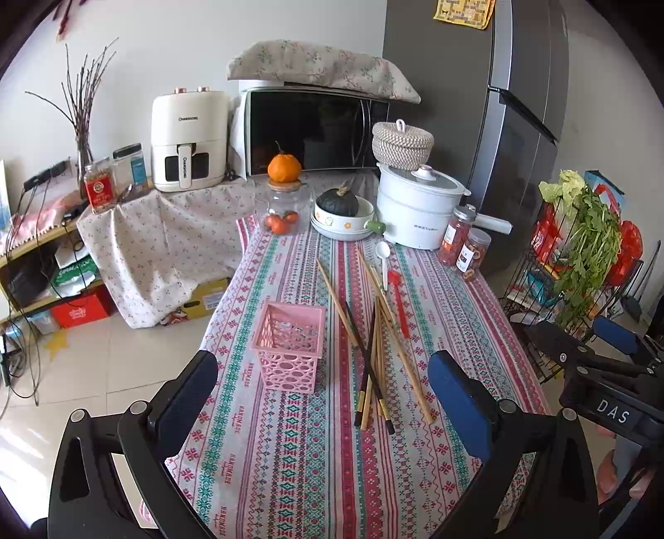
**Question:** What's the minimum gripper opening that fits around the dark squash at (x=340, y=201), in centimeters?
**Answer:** 10.4 cm.

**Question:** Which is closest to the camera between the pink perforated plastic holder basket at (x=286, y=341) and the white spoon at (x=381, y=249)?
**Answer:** The pink perforated plastic holder basket.

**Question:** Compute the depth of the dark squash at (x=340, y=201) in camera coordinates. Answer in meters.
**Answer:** 0.599 m.

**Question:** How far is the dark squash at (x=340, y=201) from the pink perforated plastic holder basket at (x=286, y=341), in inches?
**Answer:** 15.1 in.

